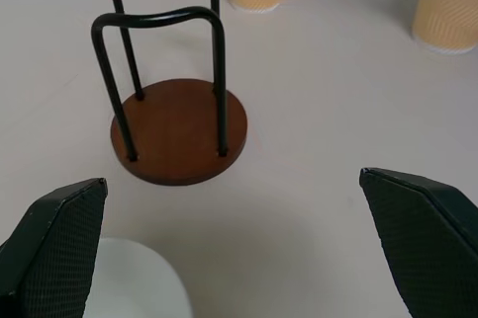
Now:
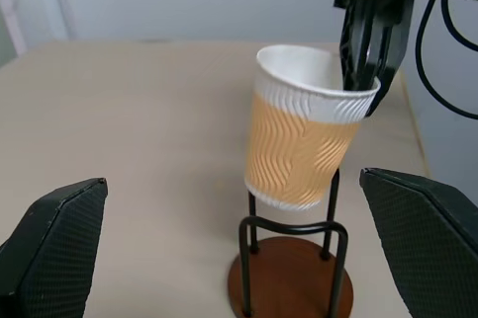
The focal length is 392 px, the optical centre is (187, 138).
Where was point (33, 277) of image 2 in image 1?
on the gripper
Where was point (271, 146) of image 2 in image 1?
moved
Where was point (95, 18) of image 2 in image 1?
out of view
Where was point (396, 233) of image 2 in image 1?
on the gripper
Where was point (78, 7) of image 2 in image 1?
out of view
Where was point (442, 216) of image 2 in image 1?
on the gripper
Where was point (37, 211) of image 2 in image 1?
on the gripper
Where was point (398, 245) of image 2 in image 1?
on the gripper
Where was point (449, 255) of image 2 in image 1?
on the gripper
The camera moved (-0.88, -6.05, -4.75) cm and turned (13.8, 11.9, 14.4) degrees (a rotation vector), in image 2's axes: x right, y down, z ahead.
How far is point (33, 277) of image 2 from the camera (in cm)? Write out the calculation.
In image 1: it moves with the camera, so can't triangulate
Estimated depth ≈ 6.2 cm
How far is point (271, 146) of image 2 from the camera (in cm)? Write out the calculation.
In image 1: it moved, so can't triangulate
Estimated depth ≈ 24.8 cm
